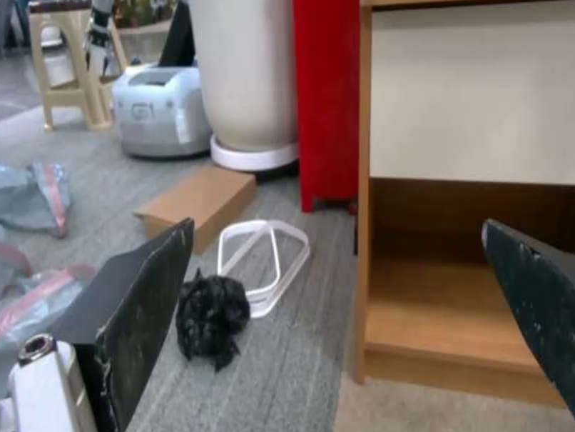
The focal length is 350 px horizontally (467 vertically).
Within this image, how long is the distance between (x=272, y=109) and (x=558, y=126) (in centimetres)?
75.5

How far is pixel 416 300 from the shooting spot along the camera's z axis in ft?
1.908

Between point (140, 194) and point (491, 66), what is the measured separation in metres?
1.051

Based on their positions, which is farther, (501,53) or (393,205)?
(393,205)

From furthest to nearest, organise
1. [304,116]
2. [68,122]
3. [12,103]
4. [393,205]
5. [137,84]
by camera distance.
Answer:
[12,103] → [68,122] → [137,84] → [304,116] → [393,205]

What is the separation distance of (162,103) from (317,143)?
643 mm

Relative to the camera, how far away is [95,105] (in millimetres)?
1720

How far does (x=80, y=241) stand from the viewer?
0.963 m

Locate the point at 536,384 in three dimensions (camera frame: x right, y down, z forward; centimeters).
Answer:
(36.0, 18.2, 47.8)

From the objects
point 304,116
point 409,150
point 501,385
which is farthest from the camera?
point 304,116

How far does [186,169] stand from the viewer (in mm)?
1271

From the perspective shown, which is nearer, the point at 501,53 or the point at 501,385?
the point at 501,53

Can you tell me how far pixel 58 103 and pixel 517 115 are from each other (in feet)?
6.452

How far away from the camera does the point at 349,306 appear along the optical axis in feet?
2.249

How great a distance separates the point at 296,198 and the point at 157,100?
0.595 m

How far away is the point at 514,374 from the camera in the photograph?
483 mm

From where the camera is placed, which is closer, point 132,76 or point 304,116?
point 304,116

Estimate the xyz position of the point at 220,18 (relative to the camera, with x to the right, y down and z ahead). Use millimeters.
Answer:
(-177, -393, 938)

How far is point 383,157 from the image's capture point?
42.3cm

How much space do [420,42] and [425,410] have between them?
0.389 meters

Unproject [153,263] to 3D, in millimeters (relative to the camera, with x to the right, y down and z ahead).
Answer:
(-38, 10, 100)

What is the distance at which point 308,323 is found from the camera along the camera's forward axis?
66.4 centimetres

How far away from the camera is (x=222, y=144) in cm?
112.3
